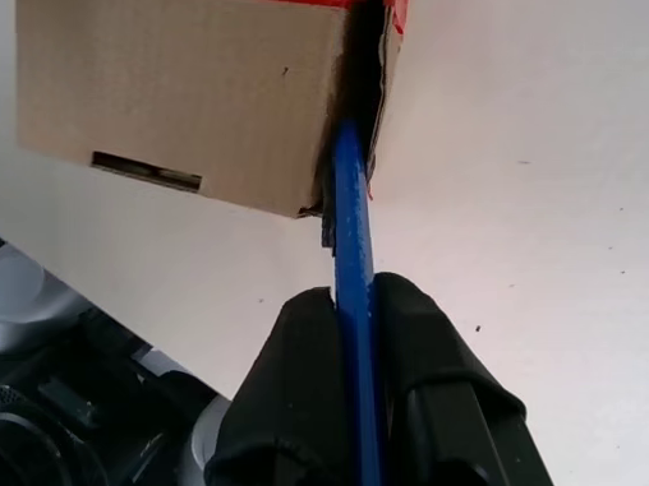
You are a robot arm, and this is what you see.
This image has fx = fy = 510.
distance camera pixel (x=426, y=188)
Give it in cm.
17.5

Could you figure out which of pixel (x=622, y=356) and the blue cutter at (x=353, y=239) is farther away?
pixel (x=622, y=356)

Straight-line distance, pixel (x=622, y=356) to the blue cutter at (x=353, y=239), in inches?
5.1

